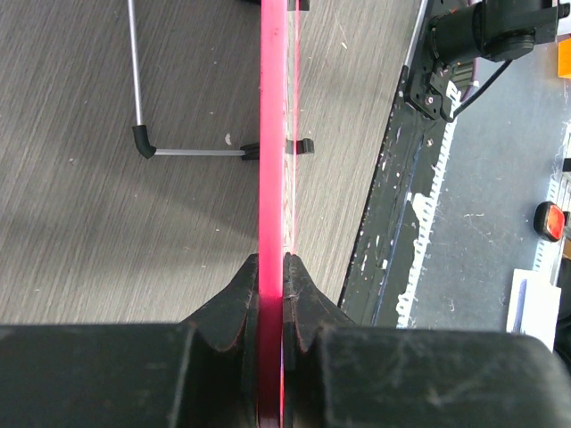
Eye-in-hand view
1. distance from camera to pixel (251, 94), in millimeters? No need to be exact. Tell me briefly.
364 mm, roughly.
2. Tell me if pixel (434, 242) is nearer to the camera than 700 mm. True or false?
true
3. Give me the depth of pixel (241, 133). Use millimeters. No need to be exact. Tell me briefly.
Depth: 359 mm.
